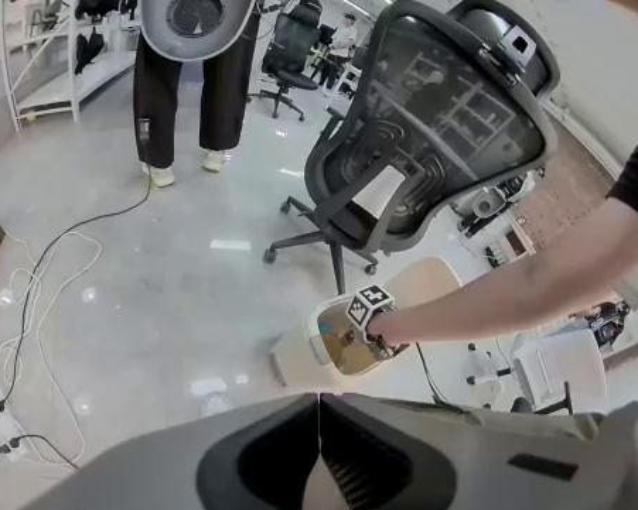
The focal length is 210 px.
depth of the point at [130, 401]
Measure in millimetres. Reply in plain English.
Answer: Roughly 427 mm from the viewpoint.
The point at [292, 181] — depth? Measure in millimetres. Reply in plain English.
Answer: Around 1461 mm.
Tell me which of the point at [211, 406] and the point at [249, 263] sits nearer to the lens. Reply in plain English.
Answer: The point at [211, 406] is closer.
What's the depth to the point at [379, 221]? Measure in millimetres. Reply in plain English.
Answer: Roughly 683 mm.
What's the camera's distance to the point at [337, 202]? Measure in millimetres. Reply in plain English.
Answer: Estimated at 694 mm.
